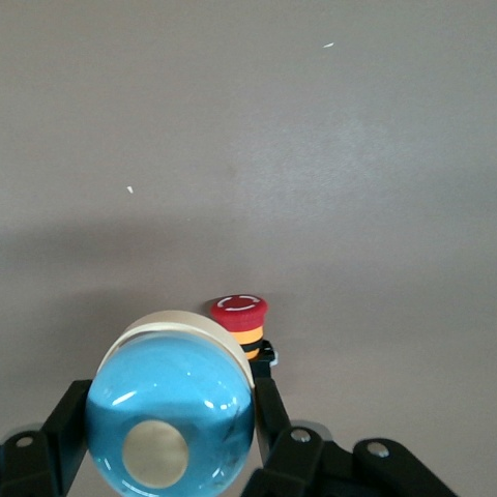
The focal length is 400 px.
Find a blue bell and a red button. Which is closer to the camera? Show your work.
Blue bell: pixel (170, 406), depth ~ 11.9 cm
Red button: pixel (239, 313), depth ~ 26.0 cm
Depths: 11.9 < 26.0
Answer: blue bell
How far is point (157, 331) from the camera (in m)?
0.144
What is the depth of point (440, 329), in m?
0.294
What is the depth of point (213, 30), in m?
0.267
